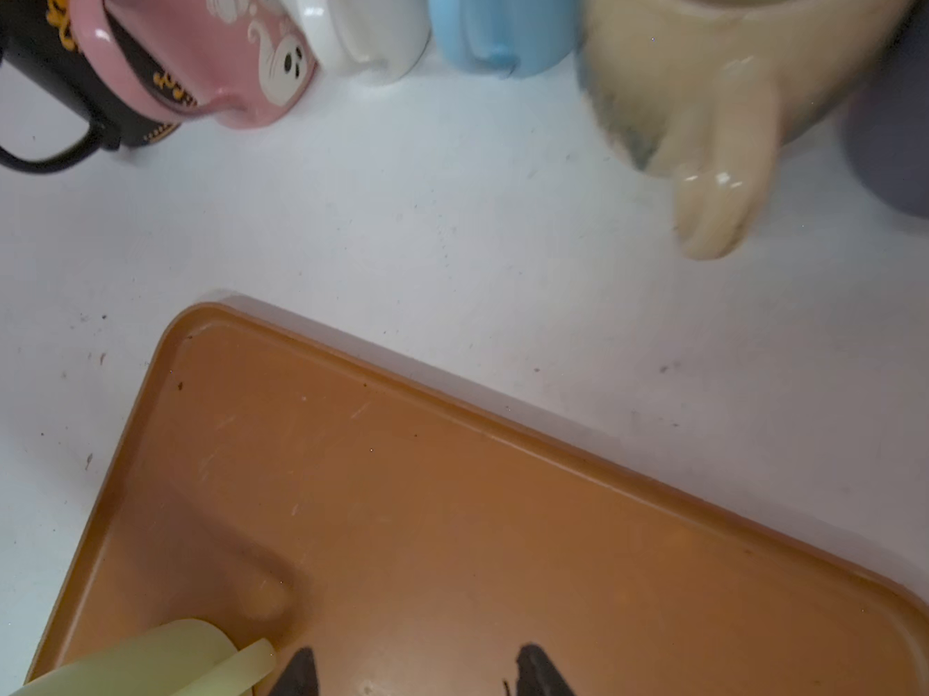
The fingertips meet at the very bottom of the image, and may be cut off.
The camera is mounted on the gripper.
1. how much do i slide the jaws over and up or down so they're lined up on the pink mug at pixel 225,39
No need to be exact.
left by 99 mm / up by 139 mm
2. gripper to the white mug at pixel 364,30: go left or go right?
left
3. What is the forward (approach-axis) distance from the jaw tips to the tray at pixel 322,508? No need to be exact.
134 mm
